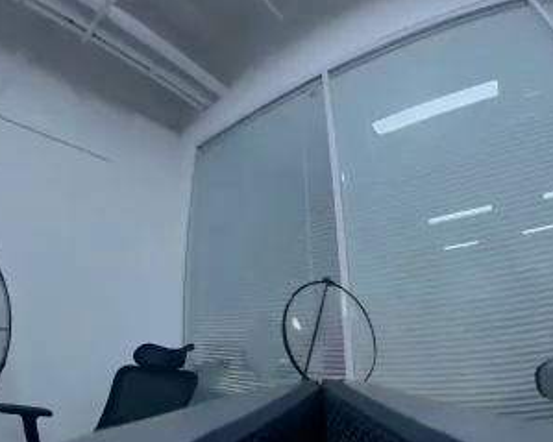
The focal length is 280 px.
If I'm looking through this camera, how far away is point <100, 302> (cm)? Approximately 149.5 centimetres.
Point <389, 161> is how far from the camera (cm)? Approximately 107.5 centimetres.
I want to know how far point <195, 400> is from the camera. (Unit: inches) Approximately 55.5 inches.
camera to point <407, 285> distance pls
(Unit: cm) Approximately 88.7 centimetres.
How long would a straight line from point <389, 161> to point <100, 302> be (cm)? Approximately 170.1 centimetres.
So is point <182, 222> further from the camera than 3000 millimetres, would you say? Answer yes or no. No.
